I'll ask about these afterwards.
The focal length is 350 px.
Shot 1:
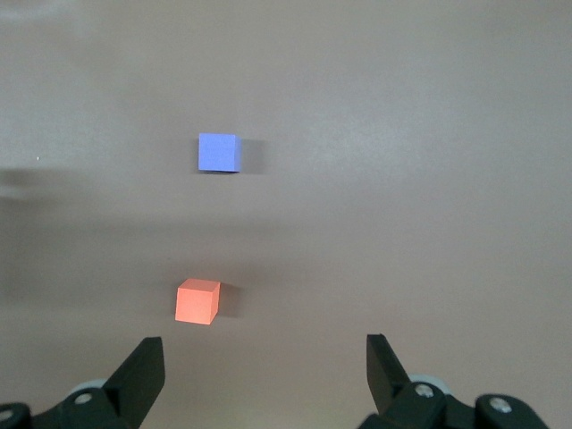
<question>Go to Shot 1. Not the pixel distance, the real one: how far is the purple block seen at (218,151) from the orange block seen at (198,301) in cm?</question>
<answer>Approximately 26.1 centimetres</answer>
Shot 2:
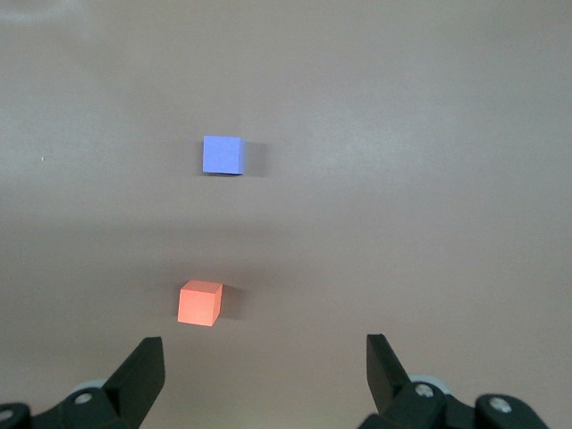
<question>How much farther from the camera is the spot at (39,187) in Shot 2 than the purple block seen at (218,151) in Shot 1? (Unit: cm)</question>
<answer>8.8 centimetres</answer>
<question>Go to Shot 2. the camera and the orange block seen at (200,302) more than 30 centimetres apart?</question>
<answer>Yes</answer>
